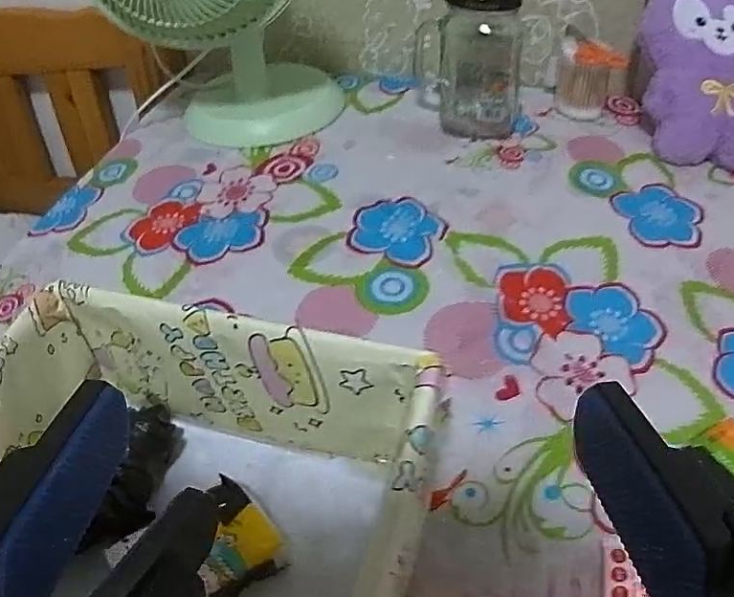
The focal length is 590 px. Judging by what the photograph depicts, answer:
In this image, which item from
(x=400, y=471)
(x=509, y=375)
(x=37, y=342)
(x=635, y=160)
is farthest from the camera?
(x=635, y=160)

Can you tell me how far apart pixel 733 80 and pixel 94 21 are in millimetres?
736

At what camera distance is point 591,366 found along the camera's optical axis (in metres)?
0.338

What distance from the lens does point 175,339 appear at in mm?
256

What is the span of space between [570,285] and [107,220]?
378mm

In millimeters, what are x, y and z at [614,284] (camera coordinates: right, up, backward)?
(173, 6, -387)

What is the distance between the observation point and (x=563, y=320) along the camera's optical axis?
0.367 m

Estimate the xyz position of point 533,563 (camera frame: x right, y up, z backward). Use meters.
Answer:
(0.079, -0.129, -0.255)

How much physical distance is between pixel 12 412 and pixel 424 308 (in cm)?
25.3

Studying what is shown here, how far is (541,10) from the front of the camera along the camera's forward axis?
22.25 inches

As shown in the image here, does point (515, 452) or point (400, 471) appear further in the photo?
point (515, 452)

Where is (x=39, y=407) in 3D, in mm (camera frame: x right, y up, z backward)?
(-161, -58, -258)

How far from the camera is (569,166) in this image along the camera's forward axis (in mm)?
497

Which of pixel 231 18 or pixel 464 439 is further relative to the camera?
pixel 231 18

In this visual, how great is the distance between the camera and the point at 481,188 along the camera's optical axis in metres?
0.477

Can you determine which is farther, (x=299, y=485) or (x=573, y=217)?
(x=573, y=217)

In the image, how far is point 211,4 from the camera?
0.416m

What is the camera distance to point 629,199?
18.06 inches

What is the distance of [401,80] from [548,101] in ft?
0.557

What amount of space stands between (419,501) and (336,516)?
0.293 ft

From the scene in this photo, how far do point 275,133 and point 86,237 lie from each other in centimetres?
20.7

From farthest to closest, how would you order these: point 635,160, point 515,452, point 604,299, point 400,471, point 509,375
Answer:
point 635,160
point 604,299
point 509,375
point 515,452
point 400,471

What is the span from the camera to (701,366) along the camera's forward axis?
12.93 inches
